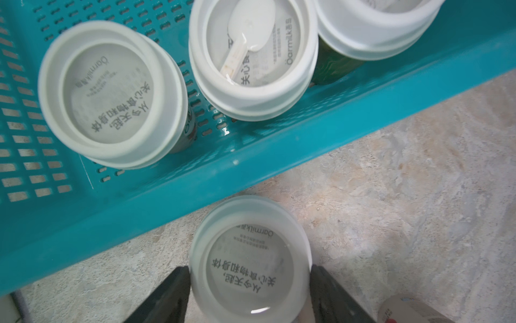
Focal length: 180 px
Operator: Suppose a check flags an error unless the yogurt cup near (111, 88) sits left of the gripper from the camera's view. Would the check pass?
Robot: yes
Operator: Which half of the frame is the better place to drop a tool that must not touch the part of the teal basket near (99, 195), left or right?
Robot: right
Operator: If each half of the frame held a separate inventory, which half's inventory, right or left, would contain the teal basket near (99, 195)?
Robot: left
